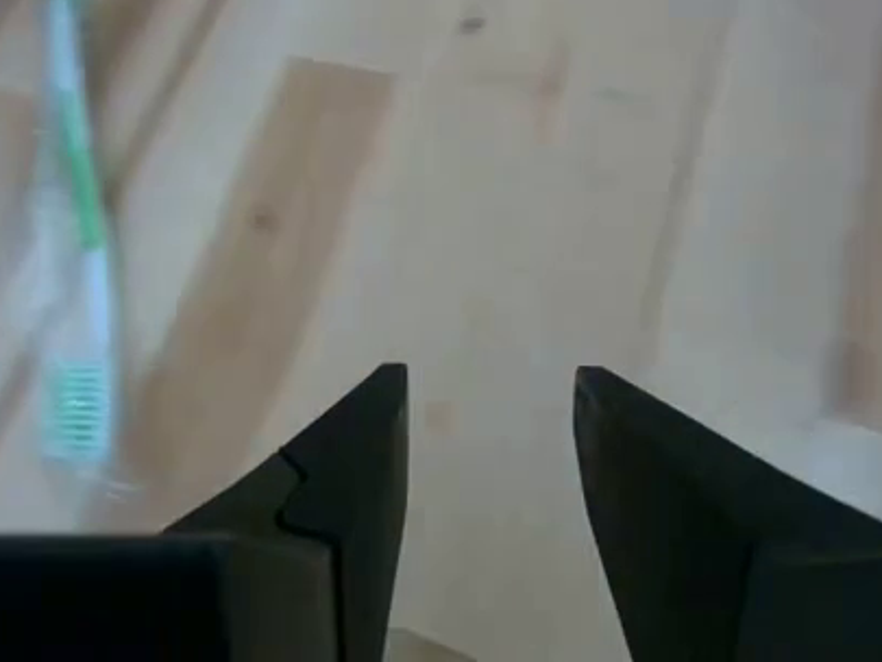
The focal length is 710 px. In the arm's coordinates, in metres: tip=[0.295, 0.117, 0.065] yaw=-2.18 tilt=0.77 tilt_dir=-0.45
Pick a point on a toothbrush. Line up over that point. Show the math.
Toothbrush: at (83, 358)
Going straight down, the gripper lands at: (513, 461)
Error right in the image: about -0.125 m
Error up in the image: about 0.032 m
Image right, in the arm's axes = (cos(yaw), sin(yaw)) = (cos(-2.18), sin(-2.18)) = (-0.572, -0.820)
Image up, in the arm's axes = (-sin(yaw), cos(yaw)) = (0.820, -0.572)
Move = error right * image right + error up * image up = -0.125 * (-0.572, -0.820) + 0.032 * (0.820, -0.572) = (0.098, 0.084) m
New position = tip + move = (0.295, 0.117) + (0.098, 0.084) = (0.393, 0.201) m
Length of the move = sqrt(0.098^2 + 0.084^2) = 0.129 m
Lined up before moving (within 0.02 m)? 0.129 >= 0.02, so no
